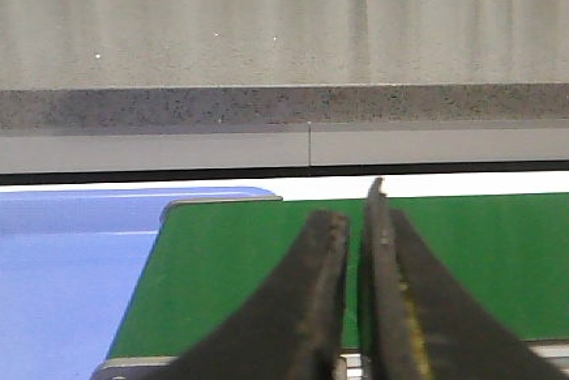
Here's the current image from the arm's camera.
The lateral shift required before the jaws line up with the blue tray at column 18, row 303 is 22.4 centimetres left.
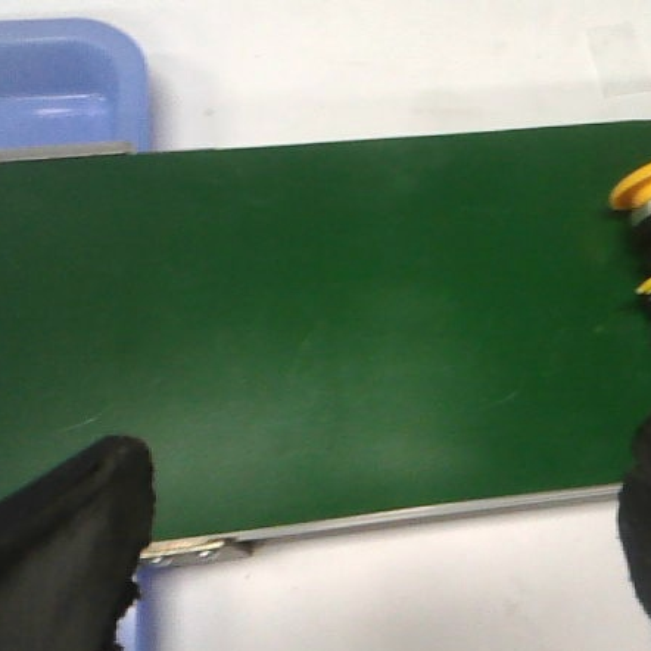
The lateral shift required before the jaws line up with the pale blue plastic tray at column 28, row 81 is 17.7 centimetres left.
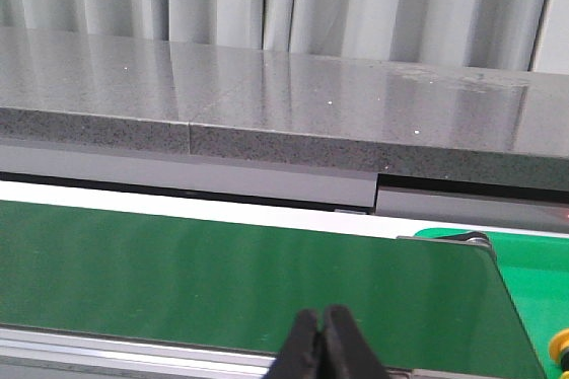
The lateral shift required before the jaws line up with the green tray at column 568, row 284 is 22.5 centimetres right.
